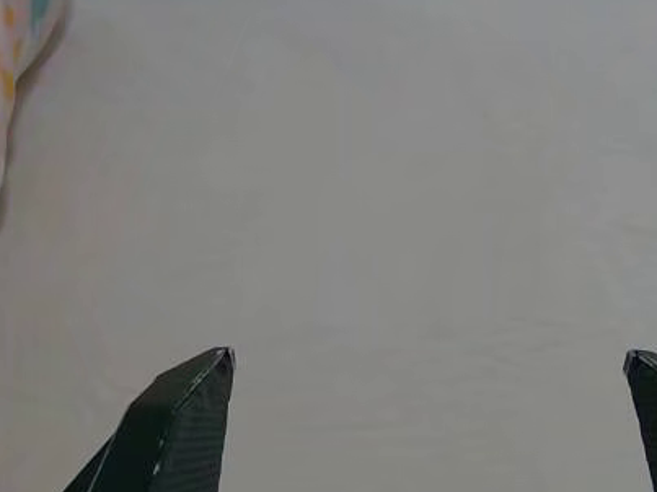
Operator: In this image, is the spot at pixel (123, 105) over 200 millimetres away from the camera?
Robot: yes
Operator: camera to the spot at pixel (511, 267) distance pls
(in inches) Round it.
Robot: 11 inches
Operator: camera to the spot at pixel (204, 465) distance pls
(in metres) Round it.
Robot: 0.09 metres
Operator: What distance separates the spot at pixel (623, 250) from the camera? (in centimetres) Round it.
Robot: 29 centimetres
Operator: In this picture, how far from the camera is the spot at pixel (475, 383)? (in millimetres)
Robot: 234 millimetres
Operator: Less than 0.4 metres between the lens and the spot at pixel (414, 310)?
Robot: yes
